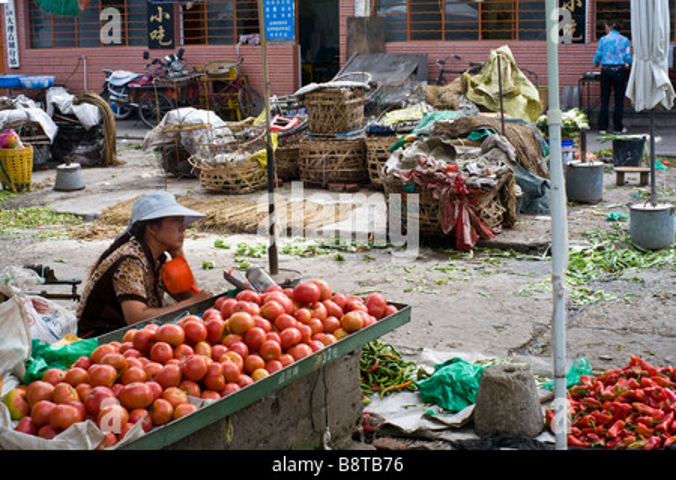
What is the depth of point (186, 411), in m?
3.341
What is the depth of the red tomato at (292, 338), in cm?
397.9
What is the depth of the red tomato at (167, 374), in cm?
352.5
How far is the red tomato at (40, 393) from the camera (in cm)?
335.4
